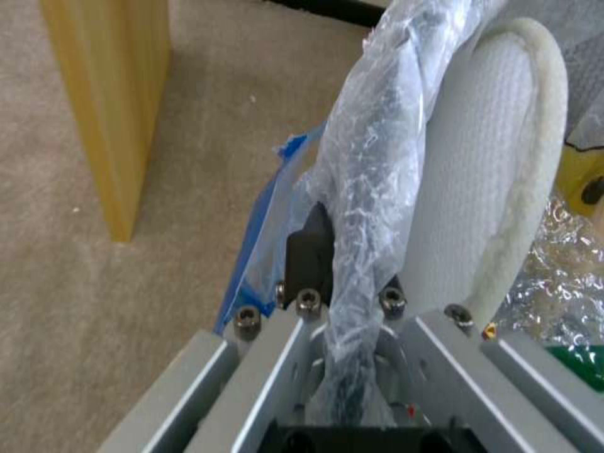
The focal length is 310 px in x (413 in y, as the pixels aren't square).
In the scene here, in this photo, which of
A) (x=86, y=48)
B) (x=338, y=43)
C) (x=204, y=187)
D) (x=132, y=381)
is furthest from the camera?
(x=338, y=43)

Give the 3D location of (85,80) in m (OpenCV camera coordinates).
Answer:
(-0.199, -0.102, 0.279)

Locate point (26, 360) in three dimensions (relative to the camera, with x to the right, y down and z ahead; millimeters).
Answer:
(-305, 110, 336)

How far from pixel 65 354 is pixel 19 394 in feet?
0.147

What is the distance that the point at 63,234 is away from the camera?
410 millimetres

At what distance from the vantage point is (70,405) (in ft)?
1.061

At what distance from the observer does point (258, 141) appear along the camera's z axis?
1.901ft

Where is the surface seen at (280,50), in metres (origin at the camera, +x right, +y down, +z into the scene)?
(-0.053, -0.334, 0.766)

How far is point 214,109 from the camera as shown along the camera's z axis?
0.596m

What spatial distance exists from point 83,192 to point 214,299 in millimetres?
233

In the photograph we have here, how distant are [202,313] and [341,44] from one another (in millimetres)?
705

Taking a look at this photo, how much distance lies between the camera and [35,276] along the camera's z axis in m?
0.379

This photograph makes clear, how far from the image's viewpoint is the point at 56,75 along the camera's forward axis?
539mm

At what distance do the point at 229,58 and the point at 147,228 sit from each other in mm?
390

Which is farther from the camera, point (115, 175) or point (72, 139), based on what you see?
point (72, 139)

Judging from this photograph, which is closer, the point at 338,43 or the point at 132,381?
the point at 132,381

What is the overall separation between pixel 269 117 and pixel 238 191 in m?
0.169

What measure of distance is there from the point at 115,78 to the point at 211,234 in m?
0.192

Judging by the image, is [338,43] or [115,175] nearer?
[115,175]

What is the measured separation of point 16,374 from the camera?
0.330 metres

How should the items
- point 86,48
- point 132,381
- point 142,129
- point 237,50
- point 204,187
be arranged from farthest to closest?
point 237,50, point 204,187, point 142,129, point 132,381, point 86,48

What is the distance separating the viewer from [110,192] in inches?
14.49

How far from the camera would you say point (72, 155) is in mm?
472
